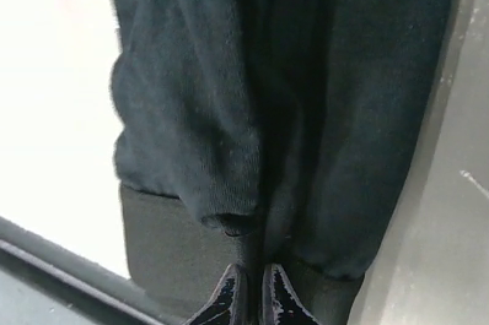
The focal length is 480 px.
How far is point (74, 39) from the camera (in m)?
0.19
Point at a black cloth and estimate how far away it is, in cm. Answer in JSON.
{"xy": [283, 32], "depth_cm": 12.9}
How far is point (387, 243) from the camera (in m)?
0.15
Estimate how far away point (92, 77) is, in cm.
19.3
